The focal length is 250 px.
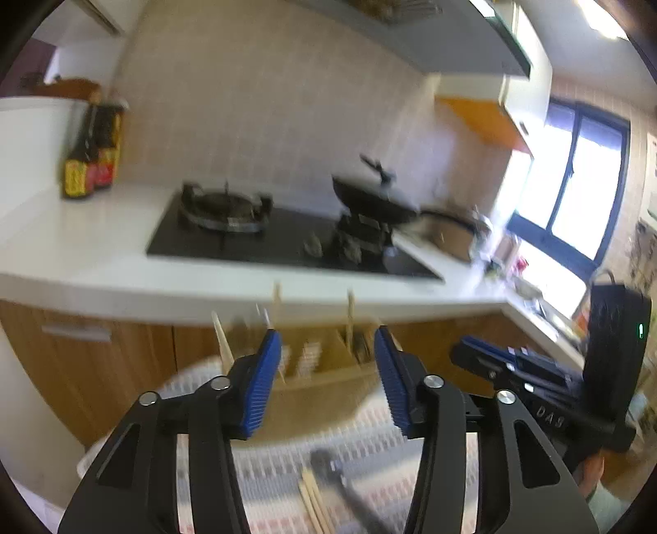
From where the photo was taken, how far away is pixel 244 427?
0.208 ft

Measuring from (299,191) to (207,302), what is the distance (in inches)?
26.84

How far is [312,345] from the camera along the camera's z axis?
0.282 m

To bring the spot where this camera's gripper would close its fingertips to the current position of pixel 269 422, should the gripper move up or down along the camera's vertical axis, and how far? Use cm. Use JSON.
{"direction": "down", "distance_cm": 11.6}

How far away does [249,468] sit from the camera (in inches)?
8.32

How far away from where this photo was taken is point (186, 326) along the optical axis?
0.314 m

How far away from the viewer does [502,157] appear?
1061 mm

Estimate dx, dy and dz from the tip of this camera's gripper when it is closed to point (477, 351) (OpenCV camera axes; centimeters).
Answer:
(10.6, 2.1, 2.0)

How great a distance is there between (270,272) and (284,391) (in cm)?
23.8

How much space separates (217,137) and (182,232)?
0.447 meters

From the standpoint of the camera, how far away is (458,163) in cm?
113.3

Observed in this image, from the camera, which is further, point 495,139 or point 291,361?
point 495,139

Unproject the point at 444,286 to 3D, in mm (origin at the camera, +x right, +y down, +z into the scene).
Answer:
(321, 38, 644)

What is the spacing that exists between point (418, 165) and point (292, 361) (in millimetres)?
1070

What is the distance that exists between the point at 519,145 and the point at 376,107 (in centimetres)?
78.1

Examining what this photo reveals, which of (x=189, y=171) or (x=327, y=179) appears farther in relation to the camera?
(x=327, y=179)

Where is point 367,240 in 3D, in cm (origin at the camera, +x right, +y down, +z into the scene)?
(11.1, -8.9, 70.6)

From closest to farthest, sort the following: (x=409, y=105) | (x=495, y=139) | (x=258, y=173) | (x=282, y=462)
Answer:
(x=282, y=462) → (x=258, y=173) → (x=409, y=105) → (x=495, y=139)

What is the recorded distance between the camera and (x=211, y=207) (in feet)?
1.631

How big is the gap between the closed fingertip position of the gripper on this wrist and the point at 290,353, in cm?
16.1

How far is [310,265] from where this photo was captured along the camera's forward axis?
0.462 metres

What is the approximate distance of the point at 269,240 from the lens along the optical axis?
1.664ft

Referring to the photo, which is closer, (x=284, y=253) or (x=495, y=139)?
(x=284, y=253)

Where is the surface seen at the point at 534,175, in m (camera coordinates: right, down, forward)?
(1.300, -0.612, 1.103)

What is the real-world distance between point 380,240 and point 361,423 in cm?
51.8

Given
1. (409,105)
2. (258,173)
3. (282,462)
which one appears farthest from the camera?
(409,105)

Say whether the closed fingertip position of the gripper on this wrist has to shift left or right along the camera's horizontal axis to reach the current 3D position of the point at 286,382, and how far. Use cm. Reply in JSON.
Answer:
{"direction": "left", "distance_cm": 3.3}
